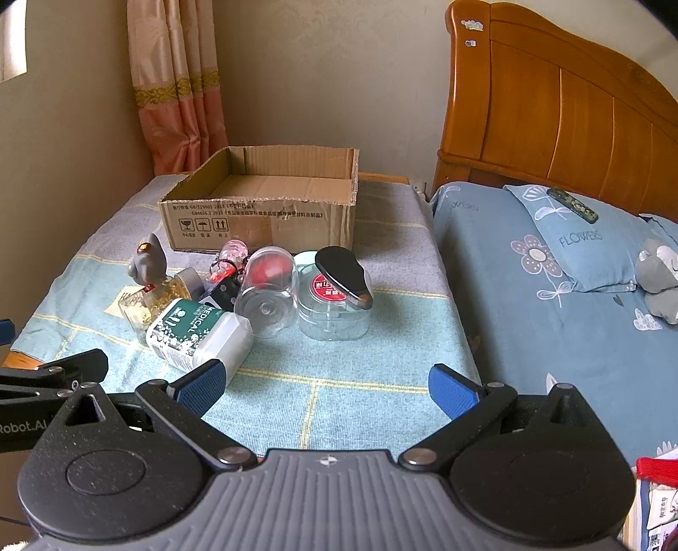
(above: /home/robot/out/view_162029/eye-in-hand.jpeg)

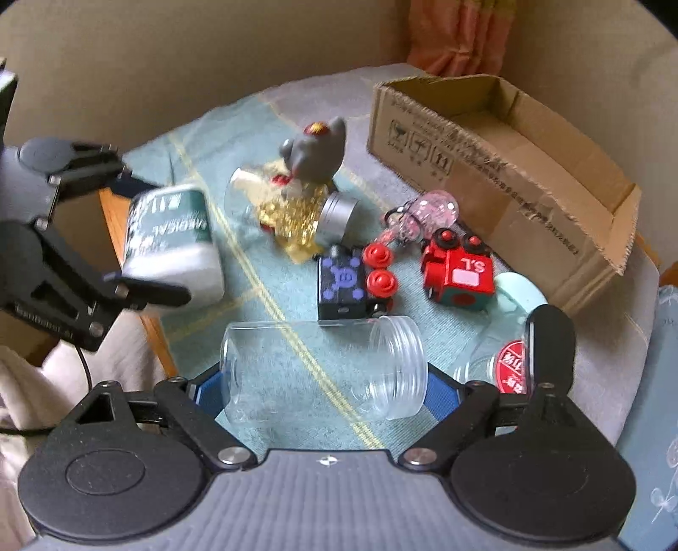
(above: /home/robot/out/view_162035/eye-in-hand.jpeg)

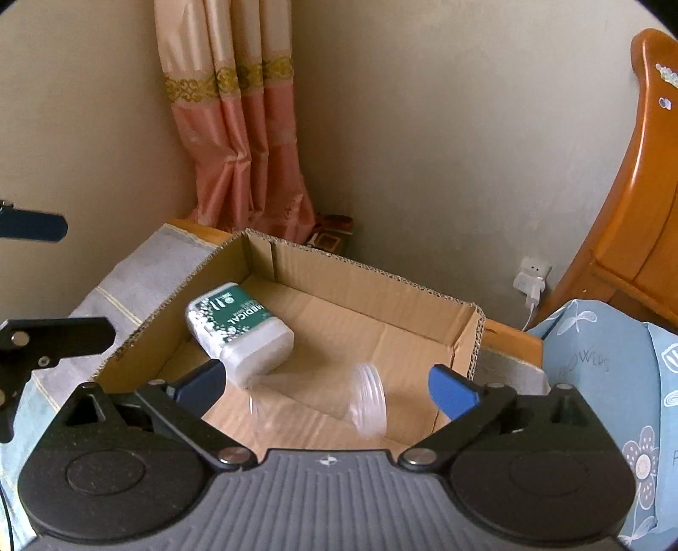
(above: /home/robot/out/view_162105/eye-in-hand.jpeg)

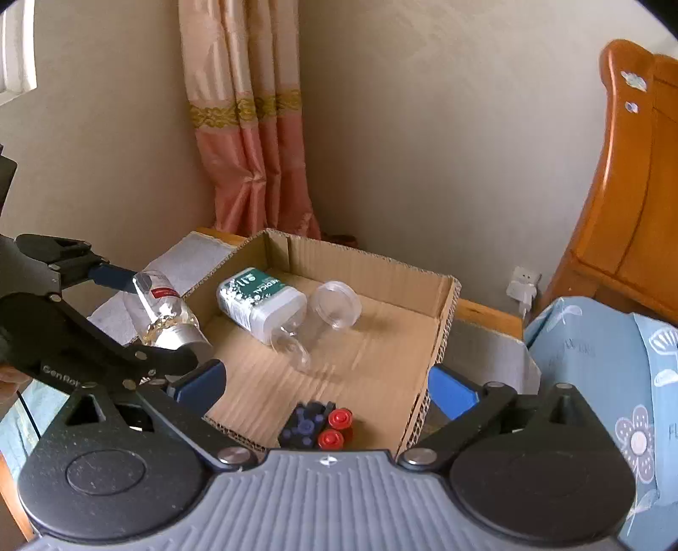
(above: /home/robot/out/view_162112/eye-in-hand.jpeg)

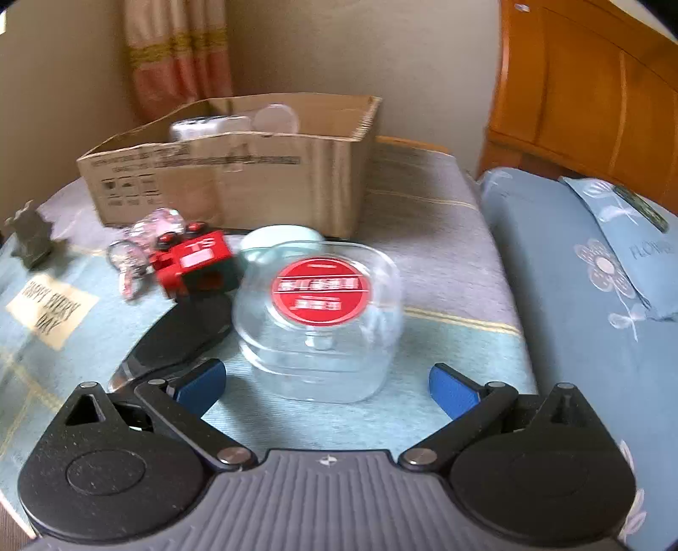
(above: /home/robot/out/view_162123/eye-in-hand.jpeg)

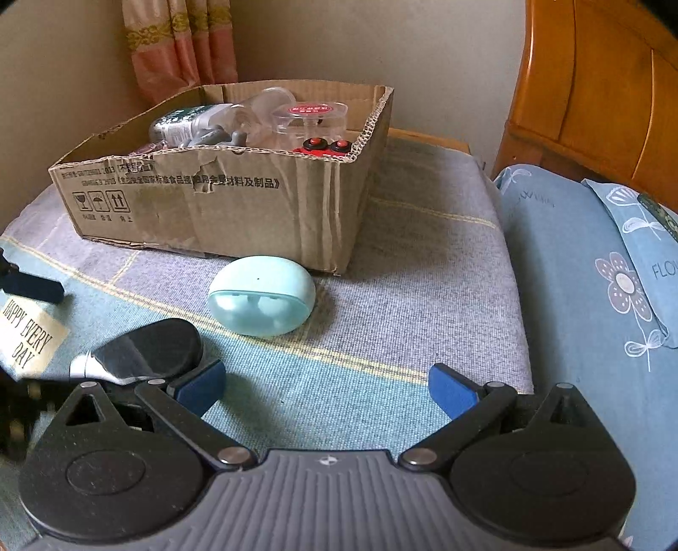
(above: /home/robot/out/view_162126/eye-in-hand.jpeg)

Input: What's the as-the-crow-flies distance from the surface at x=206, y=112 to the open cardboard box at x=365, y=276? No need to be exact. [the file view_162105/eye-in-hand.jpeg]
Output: Roughly 435 mm.
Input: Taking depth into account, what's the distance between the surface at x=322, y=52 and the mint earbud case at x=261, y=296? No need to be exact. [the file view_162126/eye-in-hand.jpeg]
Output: Around 847 mm, point to point.
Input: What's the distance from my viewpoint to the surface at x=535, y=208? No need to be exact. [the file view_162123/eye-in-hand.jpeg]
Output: Looks like 507 mm.
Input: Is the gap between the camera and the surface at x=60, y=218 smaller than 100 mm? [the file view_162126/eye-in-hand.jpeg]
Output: nope
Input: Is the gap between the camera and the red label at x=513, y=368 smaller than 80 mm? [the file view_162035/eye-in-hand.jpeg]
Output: nope
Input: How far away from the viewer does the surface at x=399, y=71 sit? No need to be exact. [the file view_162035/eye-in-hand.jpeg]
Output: That's 429 mm.
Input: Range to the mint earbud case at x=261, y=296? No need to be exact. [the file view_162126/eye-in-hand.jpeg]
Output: The mint earbud case at x=261, y=296 sits about 159 mm away.
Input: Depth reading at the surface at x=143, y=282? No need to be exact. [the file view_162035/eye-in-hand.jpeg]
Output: The depth is 150 mm.
